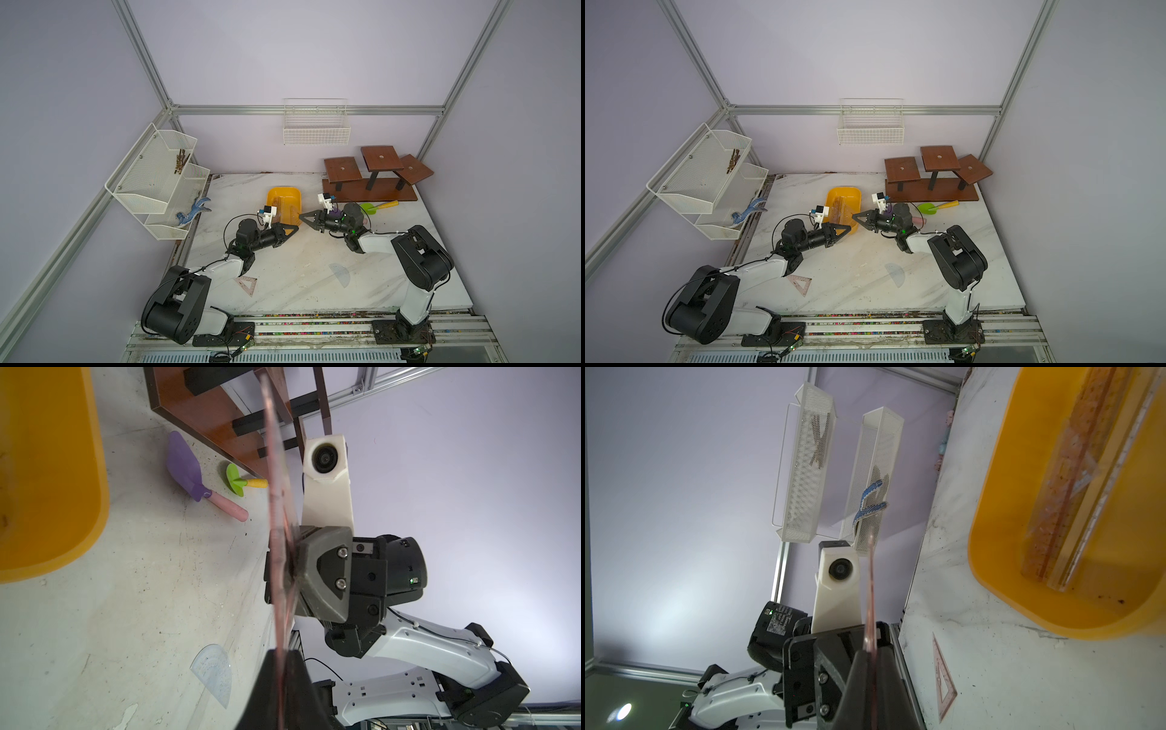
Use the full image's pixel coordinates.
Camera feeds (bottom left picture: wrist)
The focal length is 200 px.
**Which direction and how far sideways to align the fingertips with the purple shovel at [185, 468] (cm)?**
From here, 15 cm left.

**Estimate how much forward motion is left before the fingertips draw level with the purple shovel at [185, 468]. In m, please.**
0.26 m.

